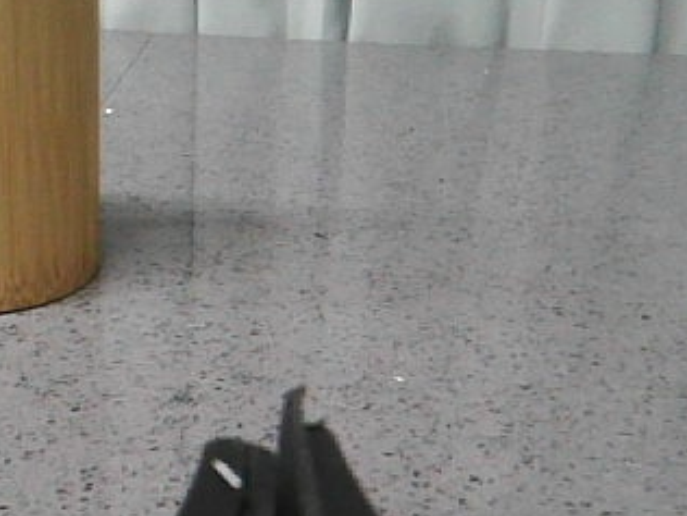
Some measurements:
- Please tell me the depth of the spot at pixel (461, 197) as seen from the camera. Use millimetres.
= 489
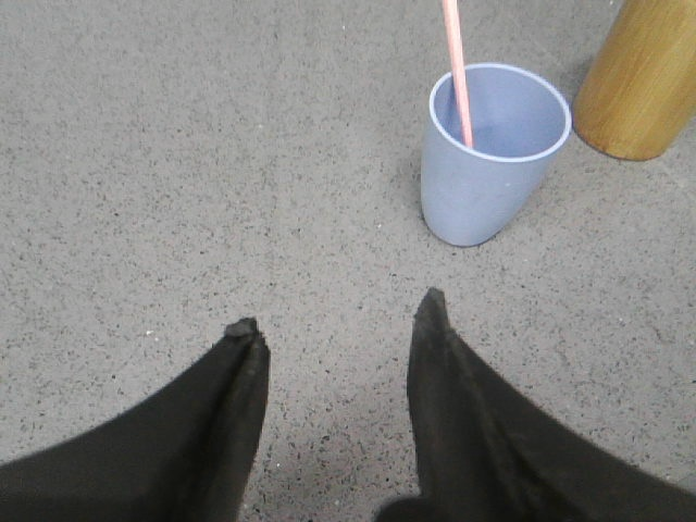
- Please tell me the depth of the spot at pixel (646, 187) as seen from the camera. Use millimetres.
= 407
